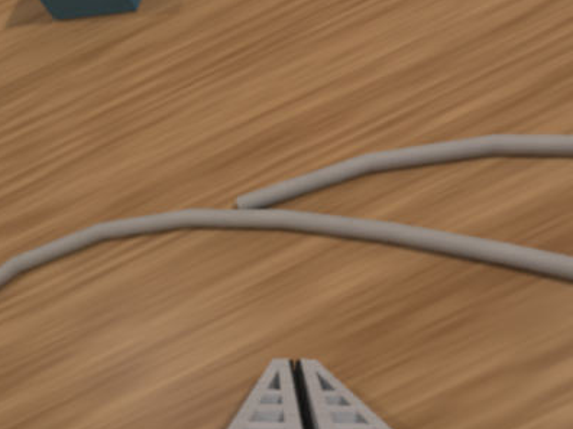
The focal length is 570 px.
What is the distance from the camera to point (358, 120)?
0.662 ft

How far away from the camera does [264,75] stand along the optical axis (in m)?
0.22

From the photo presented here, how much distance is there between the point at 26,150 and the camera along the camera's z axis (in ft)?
0.77

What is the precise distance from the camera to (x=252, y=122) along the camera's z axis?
213 mm

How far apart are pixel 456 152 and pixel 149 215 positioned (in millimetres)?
105

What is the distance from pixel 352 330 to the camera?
0.17 meters

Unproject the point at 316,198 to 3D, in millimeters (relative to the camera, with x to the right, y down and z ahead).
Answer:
(10, -5, 191)

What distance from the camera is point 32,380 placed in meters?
0.18

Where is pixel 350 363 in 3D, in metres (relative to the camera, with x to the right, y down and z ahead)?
(0.018, 0.042, 0.163)

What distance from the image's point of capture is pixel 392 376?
6.23 inches

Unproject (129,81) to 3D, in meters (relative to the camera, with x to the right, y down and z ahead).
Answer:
(-0.068, -0.057, 0.241)

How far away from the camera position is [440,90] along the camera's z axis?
0.655 feet

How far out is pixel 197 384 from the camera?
0.17 meters
